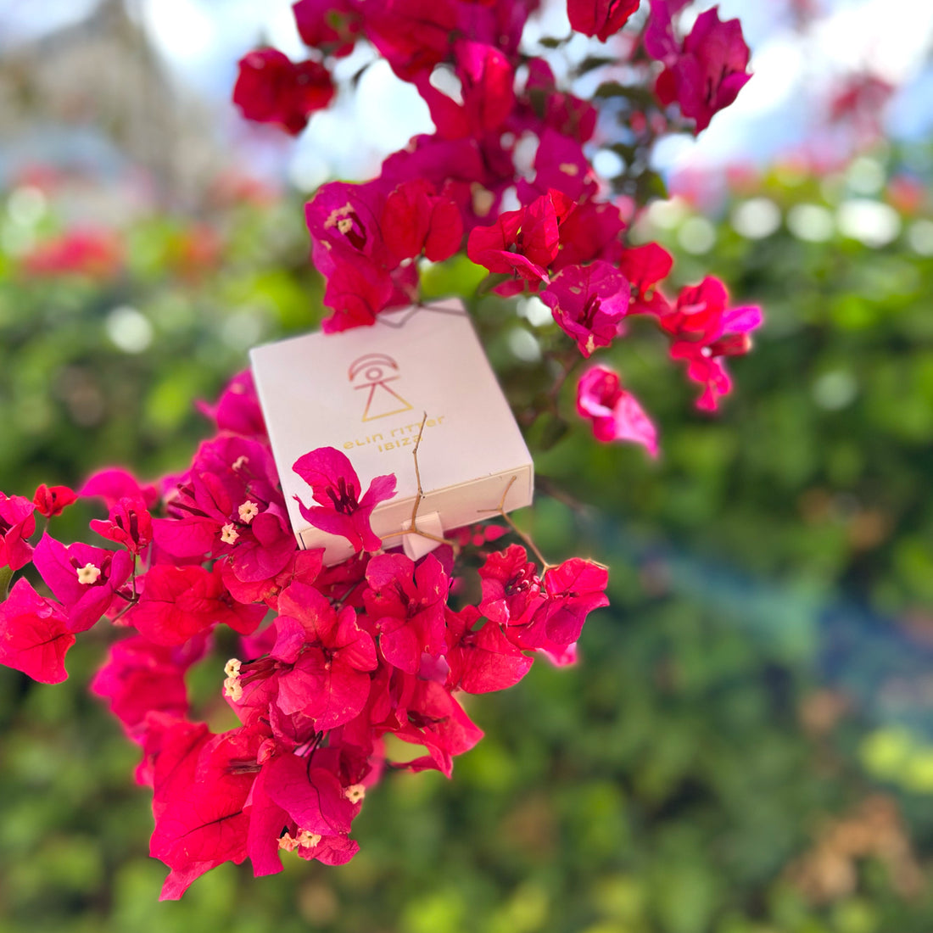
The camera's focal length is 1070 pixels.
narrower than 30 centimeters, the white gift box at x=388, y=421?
yep
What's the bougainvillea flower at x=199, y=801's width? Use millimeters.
33 millimeters wide.
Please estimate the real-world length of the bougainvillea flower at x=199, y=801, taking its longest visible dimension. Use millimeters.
55 millimeters end to end.
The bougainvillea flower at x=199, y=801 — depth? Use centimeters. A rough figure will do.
About 35 centimeters from the camera.
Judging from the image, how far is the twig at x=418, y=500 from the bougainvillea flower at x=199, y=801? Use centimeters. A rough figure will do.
About 12 centimeters, straight-line.
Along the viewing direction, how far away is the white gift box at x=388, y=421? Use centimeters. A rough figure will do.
The camera is 39 centimeters from the white gift box at x=388, y=421.
